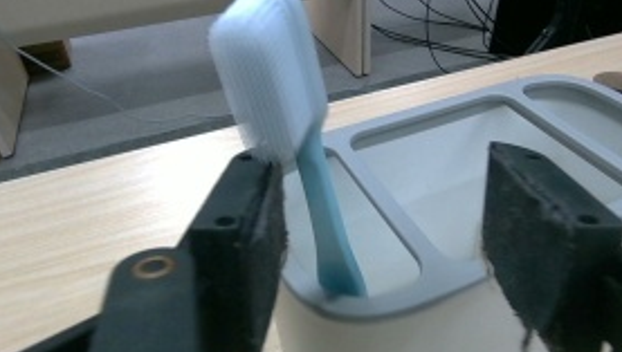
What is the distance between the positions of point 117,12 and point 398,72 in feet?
3.077

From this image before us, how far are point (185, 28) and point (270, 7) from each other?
2.341 meters

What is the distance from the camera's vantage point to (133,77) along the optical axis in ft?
6.216

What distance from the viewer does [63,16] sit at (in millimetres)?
1327

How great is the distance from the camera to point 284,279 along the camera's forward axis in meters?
0.108

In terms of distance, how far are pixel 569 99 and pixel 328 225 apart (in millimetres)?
140

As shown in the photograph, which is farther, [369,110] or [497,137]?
[369,110]

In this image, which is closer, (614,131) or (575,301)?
(575,301)

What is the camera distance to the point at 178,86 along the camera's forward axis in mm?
1827

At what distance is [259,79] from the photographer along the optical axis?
87 millimetres

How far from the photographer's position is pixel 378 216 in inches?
5.71

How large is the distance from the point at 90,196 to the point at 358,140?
0.741ft

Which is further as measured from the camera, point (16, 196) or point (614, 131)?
point (16, 196)

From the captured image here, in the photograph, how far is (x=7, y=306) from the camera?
0.265 meters

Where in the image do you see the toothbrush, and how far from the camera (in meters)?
(281, 102), 0.090 meters

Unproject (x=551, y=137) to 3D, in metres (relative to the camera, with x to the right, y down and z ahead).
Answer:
(0.088, -0.014, 0.171)

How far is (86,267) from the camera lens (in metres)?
0.282

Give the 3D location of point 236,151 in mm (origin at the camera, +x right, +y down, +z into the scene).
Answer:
(-54, -18, 363)
